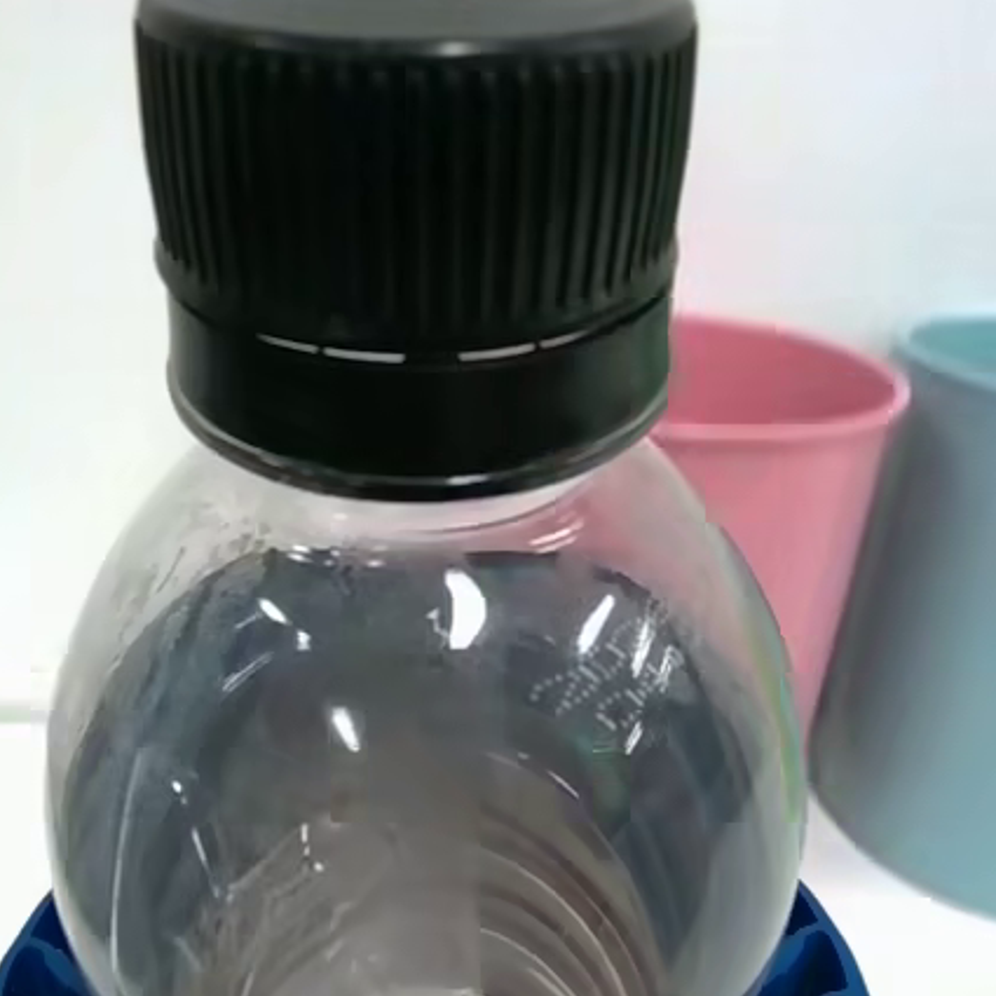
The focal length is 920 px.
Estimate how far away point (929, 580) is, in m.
0.37
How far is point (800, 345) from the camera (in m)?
0.38
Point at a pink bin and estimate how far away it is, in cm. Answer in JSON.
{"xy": [793, 453], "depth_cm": 27.3}
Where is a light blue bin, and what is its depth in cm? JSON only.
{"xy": [910, 739], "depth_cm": 39.1}
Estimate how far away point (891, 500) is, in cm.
38.5
